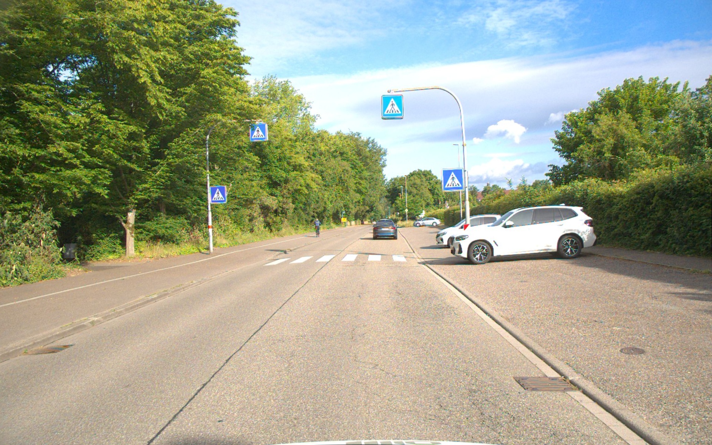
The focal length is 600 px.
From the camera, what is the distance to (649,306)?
963cm

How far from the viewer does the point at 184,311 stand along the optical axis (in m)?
11.8

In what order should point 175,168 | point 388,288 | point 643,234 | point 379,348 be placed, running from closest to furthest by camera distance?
point 379,348, point 388,288, point 643,234, point 175,168

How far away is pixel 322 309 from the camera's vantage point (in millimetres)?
10716

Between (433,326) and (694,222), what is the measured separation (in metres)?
10.8

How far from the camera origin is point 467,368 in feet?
21.1

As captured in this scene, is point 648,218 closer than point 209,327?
No

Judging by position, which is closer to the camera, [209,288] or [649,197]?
[209,288]

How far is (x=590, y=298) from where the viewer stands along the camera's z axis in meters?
11.0

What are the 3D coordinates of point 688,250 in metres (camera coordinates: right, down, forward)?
(9.08, 0.82, 16.64)

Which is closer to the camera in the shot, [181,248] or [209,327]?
[209,327]

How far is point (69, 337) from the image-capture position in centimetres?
935

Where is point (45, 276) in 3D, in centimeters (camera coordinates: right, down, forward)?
(-880, 152, 1668)

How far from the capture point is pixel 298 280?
1625 centimetres

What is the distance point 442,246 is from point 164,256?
13511 millimetres

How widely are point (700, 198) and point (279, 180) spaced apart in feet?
141

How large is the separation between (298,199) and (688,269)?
56.6 meters

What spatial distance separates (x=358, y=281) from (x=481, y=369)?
30.6 feet

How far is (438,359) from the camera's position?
6.79 m

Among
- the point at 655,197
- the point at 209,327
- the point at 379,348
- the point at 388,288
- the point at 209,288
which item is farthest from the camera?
the point at 655,197

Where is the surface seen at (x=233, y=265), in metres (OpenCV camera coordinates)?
(-5.35, 1.84, 24.93)

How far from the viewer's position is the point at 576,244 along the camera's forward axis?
19351mm

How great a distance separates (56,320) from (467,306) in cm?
740
